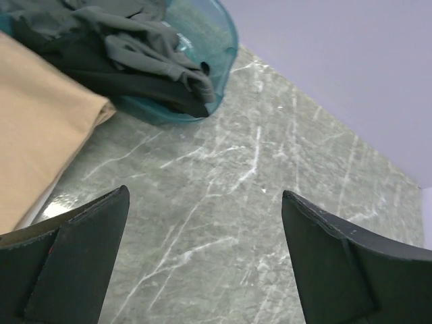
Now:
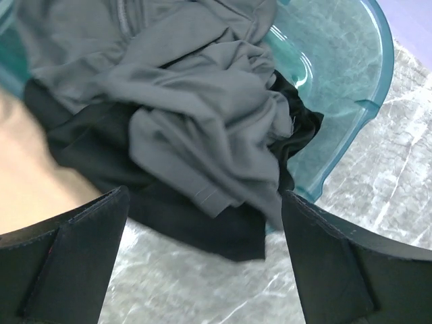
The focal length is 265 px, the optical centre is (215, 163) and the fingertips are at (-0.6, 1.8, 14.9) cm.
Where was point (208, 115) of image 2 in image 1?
[157, 32]
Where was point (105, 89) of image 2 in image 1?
[86, 15]
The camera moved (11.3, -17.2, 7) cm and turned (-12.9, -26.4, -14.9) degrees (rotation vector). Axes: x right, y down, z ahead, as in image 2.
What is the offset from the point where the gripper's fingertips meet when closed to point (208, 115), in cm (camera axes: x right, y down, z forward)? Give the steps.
Match in image 1: (157, 32)
Lens distortion: small
Corrected for the turn = (157, 32) rotated by (12.9, 26.4, 14.9) degrees = (334, -57)
Shift in y = -57 - 115 = -172 px
Pixels from centre = -57 - 163 = -220 px
Depth = (focal length * move down - pixels from centre * move ahead) / shift = (265 * (-17.2) - (-220) * 7) / (-172) = (-4558 - (-1540)) / (-172) = -3018 / (-172) = 17.5 cm
Right of the camera = (x - centre x) * depth / focal length = (208 - 215) * 17.5 / 265 = -0.5 cm
Down from the camera = (y - centre y) * depth / focal length = (115 - 163) * 17.5 / 265 = -3.2 cm
Offset = (right, down, depth) - fingertips = (-0.5, -3.2, 17.5) - (-0.6, 1.8, 14.9) = (0.1, -5.0, 2.6) cm
Would closing now pinch that exact spot? no
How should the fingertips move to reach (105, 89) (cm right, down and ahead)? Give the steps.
Match in image 1: (86, 15)
Lens distortion: small
Corrected for the turn = (86, 15) rotated by (12.9, 26.4, 14.9) degrees = (259, -75)
Shift in y = -75 - 89 = -164 px
Pixels from centre = -75 - 163 = -238 px
Depth = (focal length * move down - pixels from centre * move ahead) / shift = (265 * (-17.2) - (-238) * 7) / (-164) = (-4558 - (-1666)) / (-164) = -2892 / (-164) = 17.6 cm
Right of the camera = (x - centre x) * depth / focal length = (105 - 215) * 17.6 / 265 = -7.3 cm
Down from the camera = (y - centre y) * depth / focal length = (89 - 163) * 17.6 / 265 = -4.9 cm
Offset = (right, down, depth) - fingertips = (-7.3, -4.9, 17.6) - (-0.6, 1.8, 14.9) = (-6.7, -6.7, 2.7) cm
Would closing now pinch that exact spot? no
